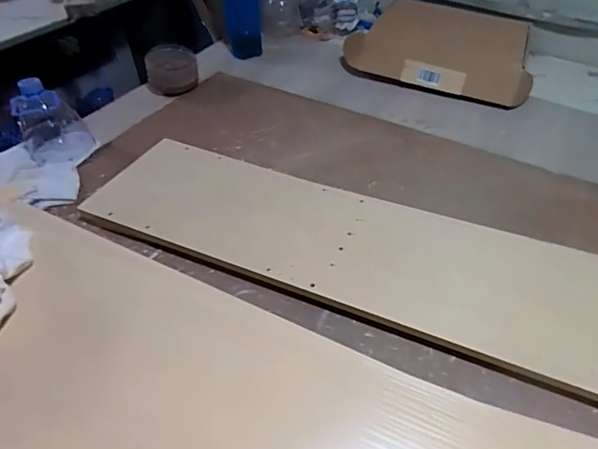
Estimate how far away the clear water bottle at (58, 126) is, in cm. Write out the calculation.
Endpoints: (25, 78), (78, 162)
Physical span ≈ 17.4 cm
Apparent span = √((78 - 25)² + (162 - 78)²) = 99 px
Focal length ≈ 450 px
Distance from the camera = focal length · physical span / apparent span = 450 · 17.4 / 99 = 79.1 cm
